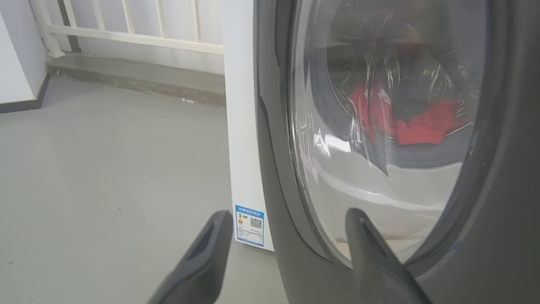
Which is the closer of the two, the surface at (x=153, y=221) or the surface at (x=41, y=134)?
The surface at (x=153, y=221).
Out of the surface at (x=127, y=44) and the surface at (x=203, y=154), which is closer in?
The surface at (x=203, y=154).
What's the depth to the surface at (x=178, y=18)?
48.4 inches.
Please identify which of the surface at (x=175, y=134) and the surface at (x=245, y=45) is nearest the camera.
The surface at (x=245, y=45).
